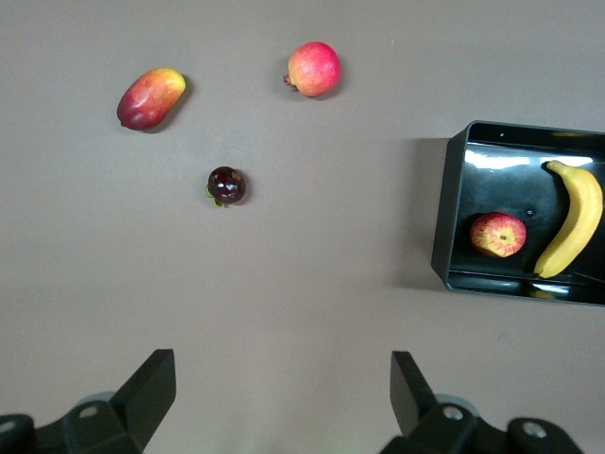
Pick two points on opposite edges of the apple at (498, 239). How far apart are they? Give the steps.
Actual size ≈ 6.8 cm
Edges: (498, 212), (498, 256)
Apparent size = 256 − 212 = 44 px
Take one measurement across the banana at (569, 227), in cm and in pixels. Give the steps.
Actual size ≈ 16.0 cm
Edges: (565, 268), (576, 168)
Apparent size = √((576 − 565)² + (268 − 168)²) = 101 px
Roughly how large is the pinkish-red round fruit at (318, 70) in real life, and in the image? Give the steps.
Actual size ≈ 7.8 cm
Edges: (290, 57), (338, 80)
Apparent size = √((338 − 290)² + (80 − 57)²) = 53 px
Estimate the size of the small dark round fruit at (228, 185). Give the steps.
Actual size ≈ 5.9 cm
Edges: (207, 185), (245, 185)
Apparent size = 245 − 207 = 38 px
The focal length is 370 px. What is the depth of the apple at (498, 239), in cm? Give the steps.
Depth = focal length × actual size / apparent size = 370 × 6.8 / 44 = 57.2 cm
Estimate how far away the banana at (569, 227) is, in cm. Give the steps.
Depth = focal length × actual size / apparent size = 370 × 16.0 / 101 = 58.6 cm
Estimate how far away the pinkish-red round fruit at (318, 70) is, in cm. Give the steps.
Depth = focal length × actual size / apparent size = 370 × 7.8 / 53 = 54.5 cm
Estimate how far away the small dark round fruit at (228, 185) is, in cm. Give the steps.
Depth = focal length × actual size / apparent size = 370 × 5.9 / 38 = 57.4 cm
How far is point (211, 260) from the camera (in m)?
0.64
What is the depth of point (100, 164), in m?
0.63
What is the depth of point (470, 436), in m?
0.10
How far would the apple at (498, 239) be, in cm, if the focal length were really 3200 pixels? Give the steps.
Depth = focal length × actual size / apparent size = 3200 × 6.8 / 44 = 494.5 cm
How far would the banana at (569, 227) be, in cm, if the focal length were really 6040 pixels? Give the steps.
Depth = focal length × actual size / apparent size = 6040 × 16.0 / 101 = 956.8 cm
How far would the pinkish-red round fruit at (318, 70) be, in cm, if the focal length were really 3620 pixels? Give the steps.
Depth = focal length × actual size / apparent size = 3620 × 7.8 / 53 = 532.8 cm
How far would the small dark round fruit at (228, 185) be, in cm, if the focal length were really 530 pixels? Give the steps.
Depth = focal length × actual size / apparent size = 530 × 5.9 / 38 = 82.3 cm
